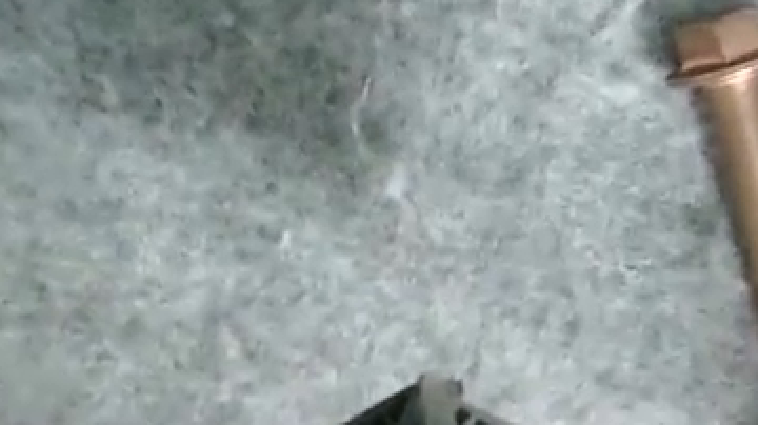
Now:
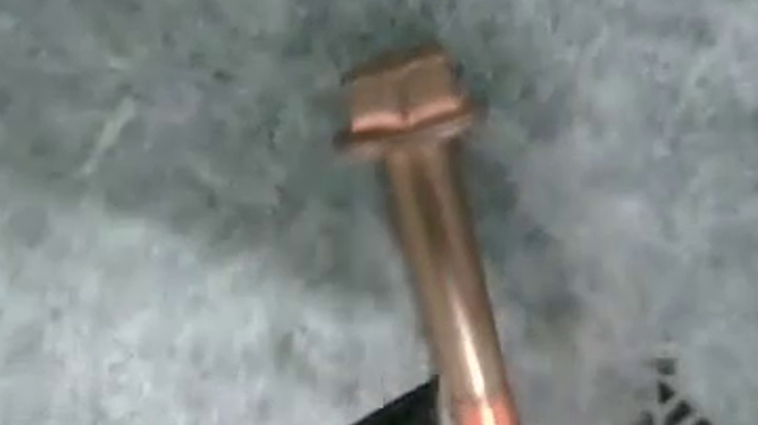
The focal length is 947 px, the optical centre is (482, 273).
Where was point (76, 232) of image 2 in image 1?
[577, 87]
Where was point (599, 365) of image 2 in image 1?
out of view
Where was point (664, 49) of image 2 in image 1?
out of view
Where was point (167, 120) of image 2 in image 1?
[668, 5]
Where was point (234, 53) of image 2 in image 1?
out of view
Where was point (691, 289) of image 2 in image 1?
out of view
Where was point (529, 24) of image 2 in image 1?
out of view
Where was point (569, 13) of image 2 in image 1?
out of view
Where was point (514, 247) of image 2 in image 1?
out of view
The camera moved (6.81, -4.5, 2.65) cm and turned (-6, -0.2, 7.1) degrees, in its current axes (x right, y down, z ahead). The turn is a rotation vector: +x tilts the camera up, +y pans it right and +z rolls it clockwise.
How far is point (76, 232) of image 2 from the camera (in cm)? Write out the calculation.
In image 1: (577, 87)
Lens distortion: small
With the camera's turn undone = (577, 87) rotated by (6, 0.2, -7.1) degrees = (552, -29)
Shift in x = 552 − 76 = 476 px
Pixels from centre = 552 − 482 = 70 px
Depth = (focal length × move right − pixels from centre × move ahead) ÷ shift = (947 × 6.81 − 70 × 2.65) ÷ 476 = (6449.07 − 185.5) ÷ 476 = 6263.57 ÷ 476 = 13.2 cm
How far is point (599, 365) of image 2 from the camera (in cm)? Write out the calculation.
In image 1: out of view, so can't triangulate
Depth ≈ 14.2 cm
